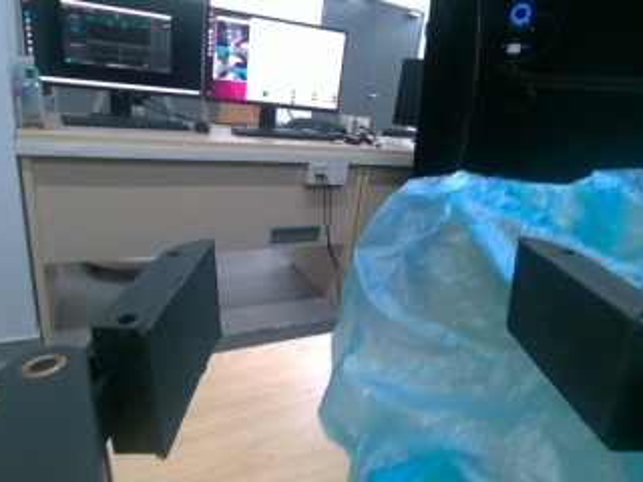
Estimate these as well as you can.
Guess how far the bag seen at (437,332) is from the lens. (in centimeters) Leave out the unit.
17.8

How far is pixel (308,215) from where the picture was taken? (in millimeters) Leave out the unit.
1726

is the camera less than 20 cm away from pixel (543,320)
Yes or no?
yes

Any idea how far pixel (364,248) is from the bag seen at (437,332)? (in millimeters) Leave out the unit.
49

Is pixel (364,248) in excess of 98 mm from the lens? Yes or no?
yes

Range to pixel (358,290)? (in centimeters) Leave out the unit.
19.7

